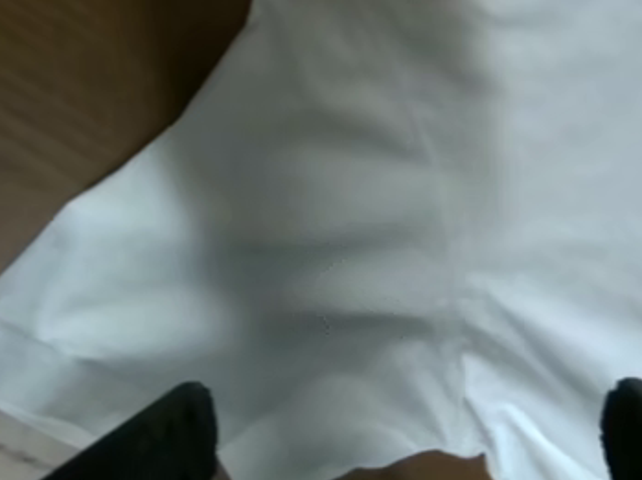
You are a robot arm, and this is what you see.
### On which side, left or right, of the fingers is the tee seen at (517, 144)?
Right

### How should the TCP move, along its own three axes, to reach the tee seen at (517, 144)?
Right by 1.9 inches / down by 1.0 inches / forward by 7.2 inches

